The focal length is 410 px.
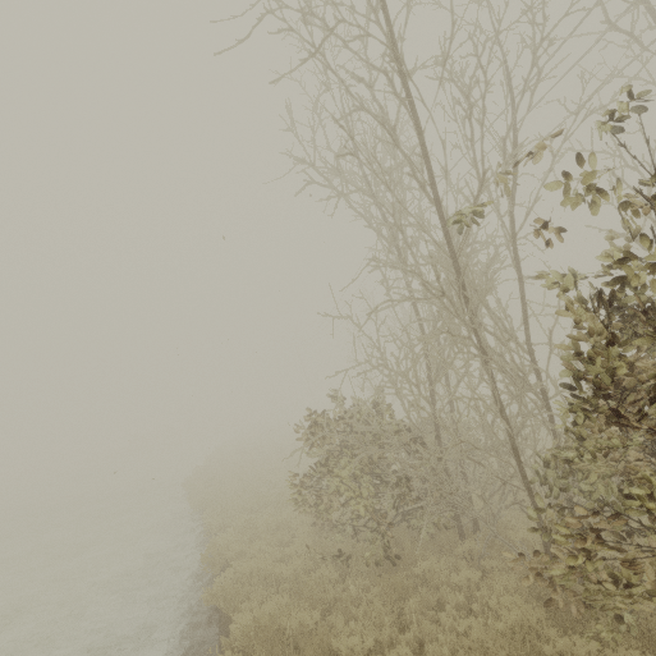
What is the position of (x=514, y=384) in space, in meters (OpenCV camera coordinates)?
(2.73, 0.86, 5.97)

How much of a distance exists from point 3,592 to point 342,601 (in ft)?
38.5

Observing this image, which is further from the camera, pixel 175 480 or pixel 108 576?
pixel 175 480

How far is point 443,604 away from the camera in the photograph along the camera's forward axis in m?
6.51

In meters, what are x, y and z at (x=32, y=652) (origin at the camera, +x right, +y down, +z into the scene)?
(-6.19, 6.83, 8.01)

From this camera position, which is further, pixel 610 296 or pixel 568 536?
pixel 568 536

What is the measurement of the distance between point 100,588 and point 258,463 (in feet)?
45.1

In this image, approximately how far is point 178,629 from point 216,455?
83.7 feet

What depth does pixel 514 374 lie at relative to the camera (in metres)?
6.30

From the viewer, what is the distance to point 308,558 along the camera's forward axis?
8599 millimetres

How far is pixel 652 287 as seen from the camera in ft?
8.61

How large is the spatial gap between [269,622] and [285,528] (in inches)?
225

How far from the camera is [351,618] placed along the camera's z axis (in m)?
6.36

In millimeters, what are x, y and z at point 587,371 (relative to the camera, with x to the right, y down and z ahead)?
(1845, 325, 2909)

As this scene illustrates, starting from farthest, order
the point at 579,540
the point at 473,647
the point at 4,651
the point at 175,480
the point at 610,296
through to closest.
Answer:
the point at 175,480 → the point at 4,651 → the point at 473,647 → the point at 579,540 → the point at 610,296

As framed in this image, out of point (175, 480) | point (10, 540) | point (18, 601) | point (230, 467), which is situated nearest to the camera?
point (18, 601)

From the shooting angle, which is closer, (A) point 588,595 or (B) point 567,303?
(B) point 567,303

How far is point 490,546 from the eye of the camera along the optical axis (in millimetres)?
7537

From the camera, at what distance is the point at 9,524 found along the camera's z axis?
2106 centimetres

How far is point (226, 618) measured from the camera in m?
7.37
